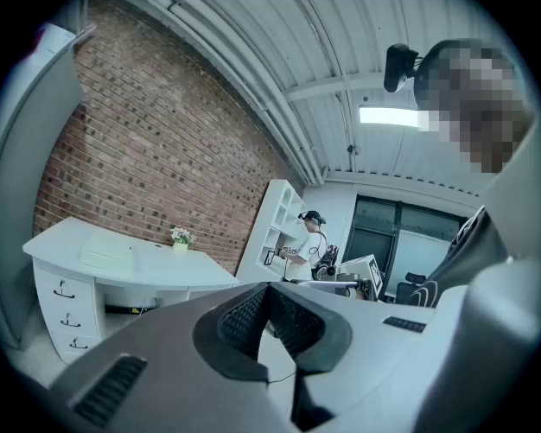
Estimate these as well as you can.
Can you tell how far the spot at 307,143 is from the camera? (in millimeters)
1773 mm.
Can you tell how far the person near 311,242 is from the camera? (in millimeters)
1322 mm.
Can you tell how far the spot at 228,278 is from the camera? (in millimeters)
888 mm.
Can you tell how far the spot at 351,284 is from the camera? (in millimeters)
163 mm.
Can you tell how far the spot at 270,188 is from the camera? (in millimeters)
1834 mm.
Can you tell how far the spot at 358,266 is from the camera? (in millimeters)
191 mm.
